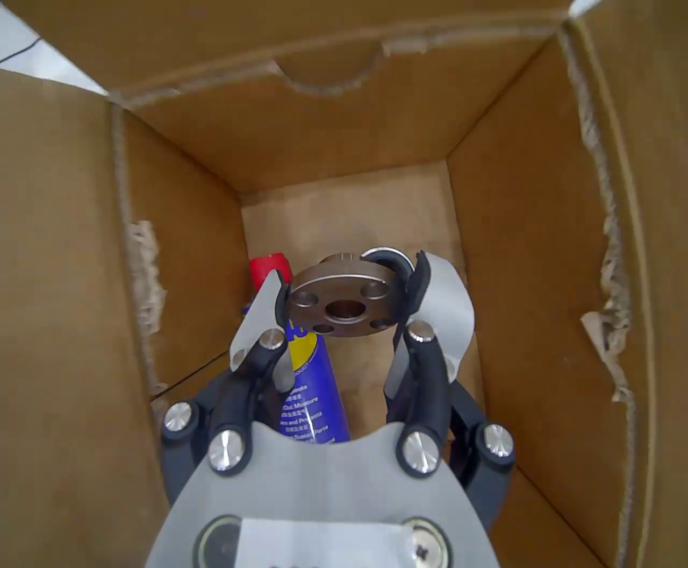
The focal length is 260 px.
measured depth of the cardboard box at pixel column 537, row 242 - 15.2cm.
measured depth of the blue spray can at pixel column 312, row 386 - 20.3cm.
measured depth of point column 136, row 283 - 12.6cm.
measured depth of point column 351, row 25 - 10.4cm.
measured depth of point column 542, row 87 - 12.3cm.
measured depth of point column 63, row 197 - 10.0cm.
